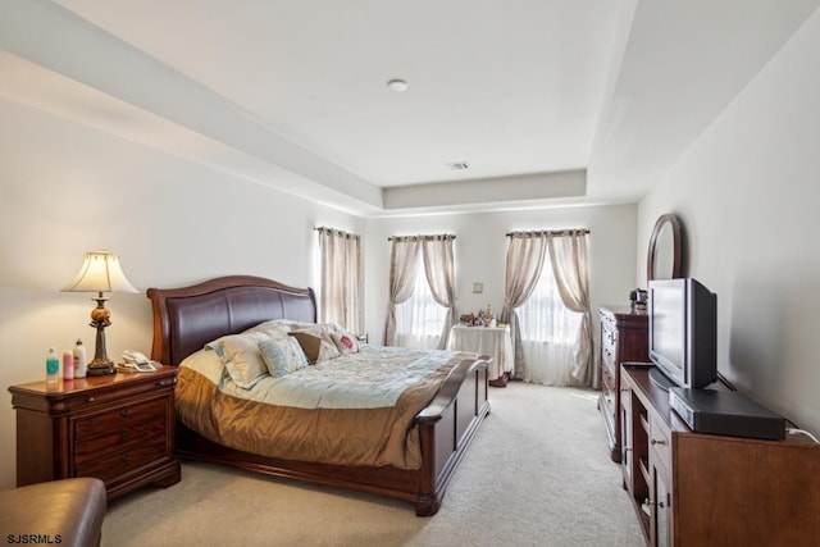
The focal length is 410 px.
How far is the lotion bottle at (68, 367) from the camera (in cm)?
243.8
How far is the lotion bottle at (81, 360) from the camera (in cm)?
251.8
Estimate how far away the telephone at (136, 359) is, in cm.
277.3
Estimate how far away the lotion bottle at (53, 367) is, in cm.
232.6
